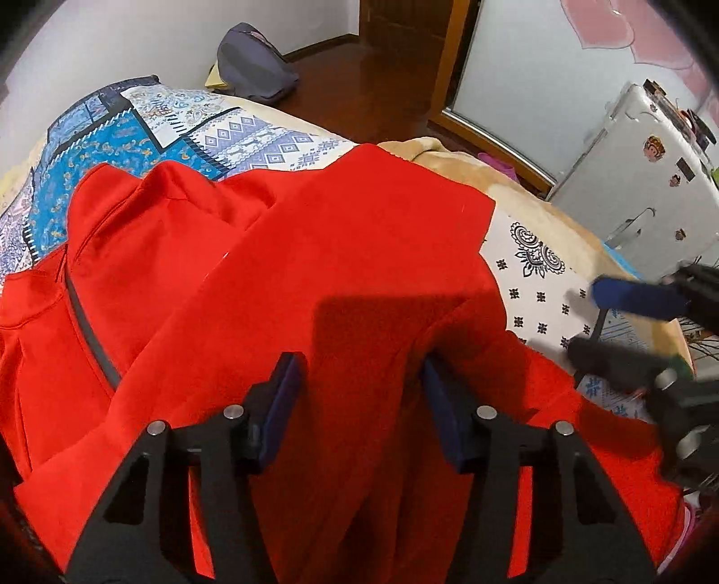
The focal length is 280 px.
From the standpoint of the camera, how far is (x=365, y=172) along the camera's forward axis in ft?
0.52

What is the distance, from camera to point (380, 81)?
106.9 centimetres

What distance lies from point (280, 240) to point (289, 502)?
0.12 meters

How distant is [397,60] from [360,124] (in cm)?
80.7

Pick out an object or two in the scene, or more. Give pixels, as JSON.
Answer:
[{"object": "blue patchwork quilt", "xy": [135, 130]}, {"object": "white fridge", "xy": [638, 189]}]

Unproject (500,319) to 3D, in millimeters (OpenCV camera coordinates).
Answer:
(69, 14, 123)

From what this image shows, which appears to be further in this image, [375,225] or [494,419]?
[375,225]

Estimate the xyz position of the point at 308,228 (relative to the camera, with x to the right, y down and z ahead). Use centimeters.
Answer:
(-2.7, -3.3, 14.2)

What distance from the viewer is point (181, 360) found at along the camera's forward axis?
10.6cm

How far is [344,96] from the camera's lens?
99.9cm

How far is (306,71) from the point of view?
1.10 m

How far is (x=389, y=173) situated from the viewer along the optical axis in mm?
159

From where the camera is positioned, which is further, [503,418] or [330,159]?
[330,159]

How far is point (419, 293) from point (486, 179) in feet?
0.41

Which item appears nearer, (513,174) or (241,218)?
(241,218)

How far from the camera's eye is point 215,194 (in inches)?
6.32

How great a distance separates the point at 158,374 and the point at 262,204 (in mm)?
119

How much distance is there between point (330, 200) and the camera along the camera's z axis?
150 millimetres
